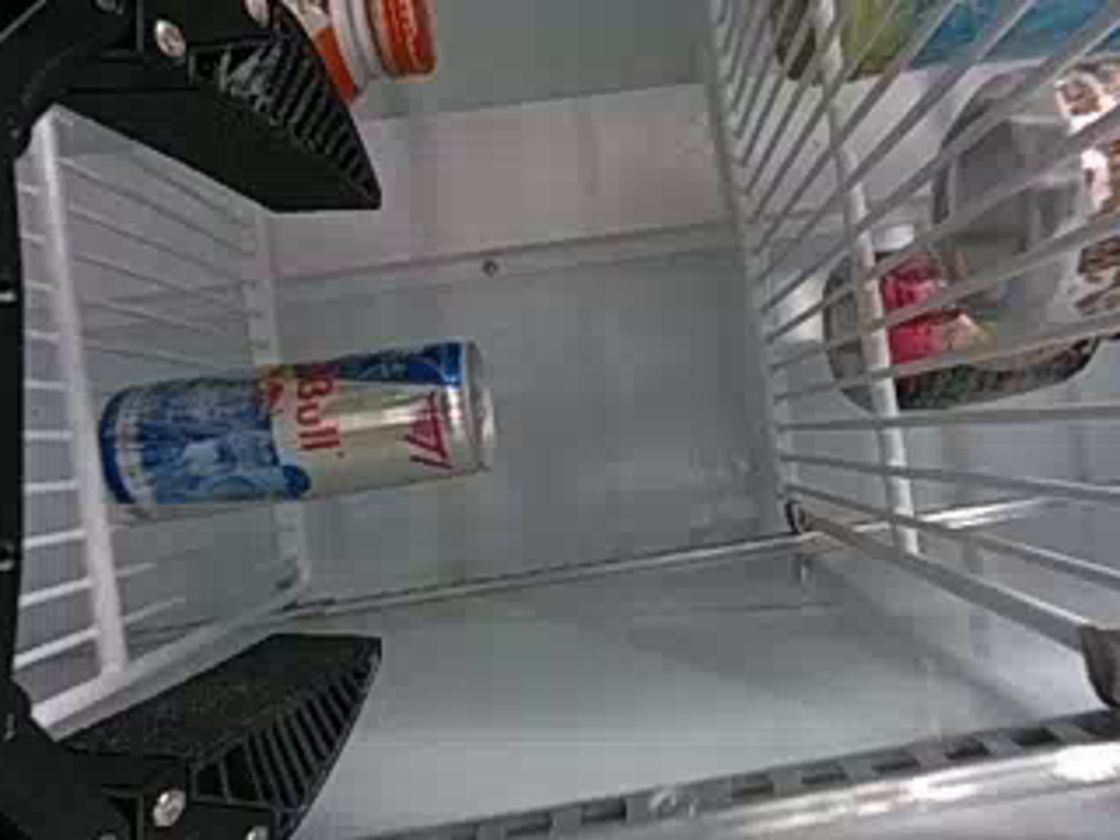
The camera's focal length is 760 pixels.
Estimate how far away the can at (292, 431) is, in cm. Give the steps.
Actual span ≈ 13.5 cm
Opposite edges: (102, 459), (486, 404)
Apparent span = √((486 − 102)² + (459 − 404)²) = 388 px
Depth = focal length × actual span / apparent span = 760 × 13.5 / 388 = 26.4 cm
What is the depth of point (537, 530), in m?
0.434
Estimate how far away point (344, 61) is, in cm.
28.9
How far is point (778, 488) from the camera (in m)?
0.431
